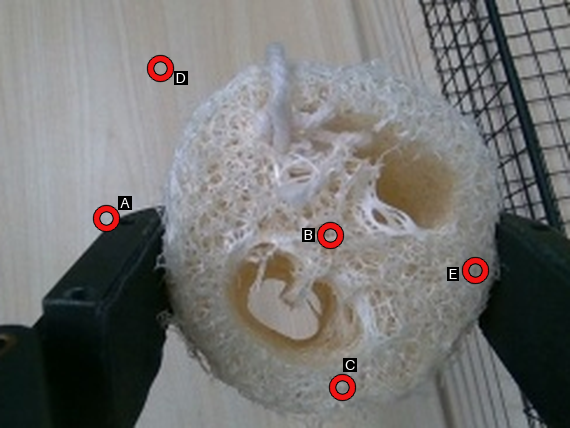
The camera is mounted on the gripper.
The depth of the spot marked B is 7.2 cm.
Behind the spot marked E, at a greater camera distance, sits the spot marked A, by 18.0 cm.
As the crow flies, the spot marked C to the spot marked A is 21.1 cm.
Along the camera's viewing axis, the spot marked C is 7.1 cm out.
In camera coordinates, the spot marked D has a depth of 27.2 cm.
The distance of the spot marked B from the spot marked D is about 22.8 cm.
